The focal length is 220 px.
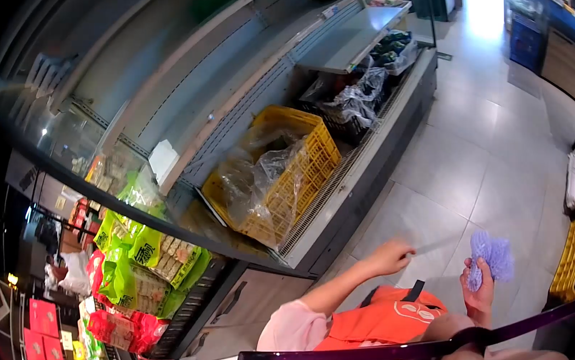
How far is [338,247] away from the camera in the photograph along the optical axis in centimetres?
133.4

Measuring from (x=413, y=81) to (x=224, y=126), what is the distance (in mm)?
1202

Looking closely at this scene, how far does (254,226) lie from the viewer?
89.6 centimetres

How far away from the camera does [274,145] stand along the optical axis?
1.142m

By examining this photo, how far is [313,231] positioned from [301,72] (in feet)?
3.006

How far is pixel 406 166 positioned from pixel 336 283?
1408 mm

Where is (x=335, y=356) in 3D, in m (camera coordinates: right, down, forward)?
(0.049, 0.189, 0.178)

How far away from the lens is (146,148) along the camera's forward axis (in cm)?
87.3

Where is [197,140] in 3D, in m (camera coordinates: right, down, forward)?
(-0.292, -0.132, 0.669)

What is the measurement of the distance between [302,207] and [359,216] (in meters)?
0.485

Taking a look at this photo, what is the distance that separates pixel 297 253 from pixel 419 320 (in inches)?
31.89

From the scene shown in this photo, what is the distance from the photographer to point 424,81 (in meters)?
1.314

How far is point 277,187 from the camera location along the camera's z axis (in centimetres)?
87.9

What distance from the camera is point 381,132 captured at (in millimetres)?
1117

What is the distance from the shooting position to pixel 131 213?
1.268ft

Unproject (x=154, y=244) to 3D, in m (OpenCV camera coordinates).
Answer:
(-0.412, 0.190, 0.569)

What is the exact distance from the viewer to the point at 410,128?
4.722 ft
